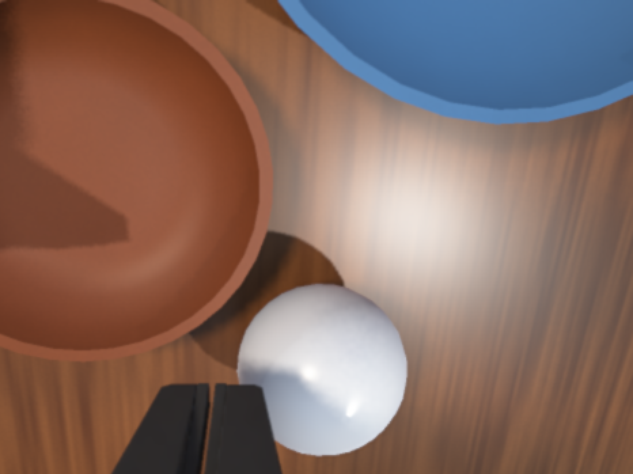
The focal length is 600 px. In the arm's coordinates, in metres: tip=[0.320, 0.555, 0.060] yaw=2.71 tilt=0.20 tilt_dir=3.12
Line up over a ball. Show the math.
Ball: at (325, 368)
Spot straight below the gripper: (200, 317)
Offset right in the picture ≈ 0.026 m
Offset up in the picture ≈ -0.004 m
Picture right, in the arm's axes = (cos(yaw), sin(yaw)) = (cos(2.71), sin(2.71)) = (-0.908, 0.418)
Picture up, in the arm's axes = (-sin(yaw), cos(yaw)) = (-0.418, -0.908)
Move = offset right × picture right + offset up × picture up = 0.026 × (-0.908, 0.418) + (-0.004) × (-0.418, -0.908) = (-0.022, 0.014) m
New position = tip + move = (0.320, 0.555) + (-0.022, 0.014) = (0.298, 0.569) m
Length of the move = √((-0.022)² + 0.014²) = 0.026 m
Lined up to begin with (within 0.02 m)? 0.026 ≥ 0.02, so no
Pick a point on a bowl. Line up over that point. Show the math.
Bowl: at (91, 175)
Spot straight below the gripper: (200, 317)
Offset right in the picture ≈ -0.022 m
Offset up in the picture ≈ 0.032 m
Picture right, in the arm's axes = (cos(yaw), sin(yaw)) = (cos(2.71), sin(2.71)) = (-0.908, 0.418)
Picture up, in the arm's axes = (-sin(yaw), cos(yaw)) = (-0.418, -0.908)
Move = offset right × picture right + offset up × picture up = -0.022 × (-0.908, 0.418) + 0.032 × (-0.418, -0.908) = (0.007, -0.038) m
New position = tip + move = (0.320, 0.555) + (0.007, -0.038) = (0.327, 0.517) m
Length of the move = √(0.007² + (-0.038)²) = 0.039 m
Lined up to begin with (within 0.02 m)? 0.039 ≥ 0.02, so no
